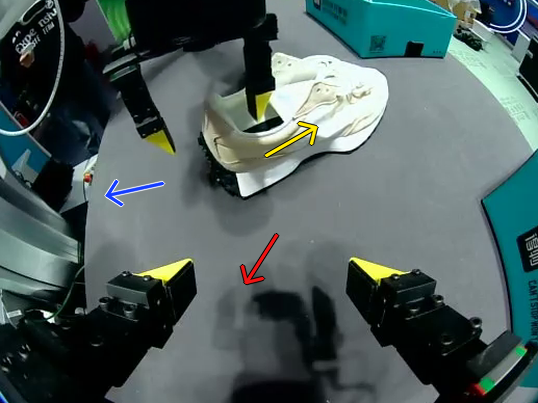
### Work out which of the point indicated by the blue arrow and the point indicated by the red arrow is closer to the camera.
the point indicated by the red arrow

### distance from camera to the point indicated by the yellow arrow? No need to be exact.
Depth: 227 mm.

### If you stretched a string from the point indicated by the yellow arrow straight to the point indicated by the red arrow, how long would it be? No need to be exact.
I'd say 186 mm.

